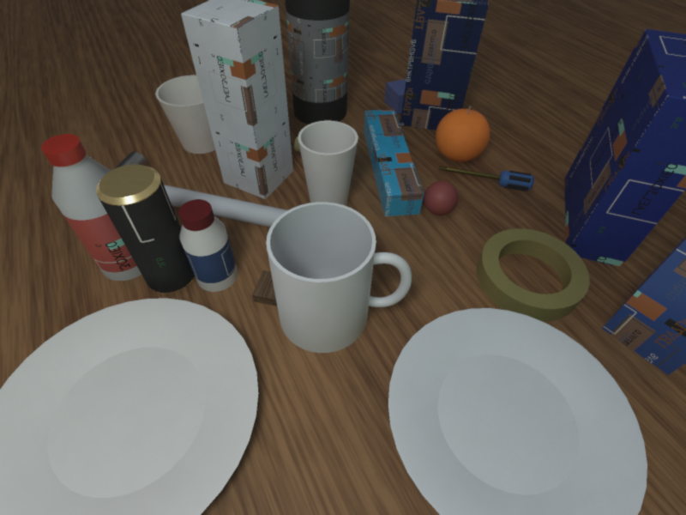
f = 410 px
What's the depth of the box seen at (631, 154) in this frame? No need to be exact. Reply in plain English. -> The box seen at (631, 154) sits 38 centimetres from the camera.
What's the as-the-crow-flies distance from the box seen at (631, 154) to the screwdriver seen at (502, 179)? No need to be exact. Reply in plain English. -> distance from the box seen at (631, 154) to the screwdriver seen at (502, 179) is roughly 18 centimetres
Estimate how far from the lens the screwdriver seen at (502, 179) is. No need to be exact. Reply in plain English. -> The screwdriver seen at (502, 179) has a depth from the camera of 55 centimetres.
What's the distance to the spot at pixel (358, 402) from the camera position? No need to be exact. Reply in plain English. -> The range from the camera to the spot at pixel (358, 402) is 37 centimetres.
How do the spot at pixel (402, 154) and the plate seen at (128, 414) compare, which is closer to the camera? Reply in plain English. -> Looking at the spot at pixel (402, 154) and the plate seen at (128, 414), what sits nearer the lens is the plate seen at (128, 414).
What is the depth value of the spot at pixel (54, 492)? No need to be exact. Reply in plain English. -> The estimated depth of the spot at pixel (54, 492) from the camera is 32 centimetres.
Give me the difference in range between the spot at pixel (190, 41) and the spot at pixel (129, 471), the first being farther. No need to be exact. Reply in plain English. -> The spot at pixel (190, 41) is more remote from the camera than the spot at pixel (129, 471) by 10 centimetres.
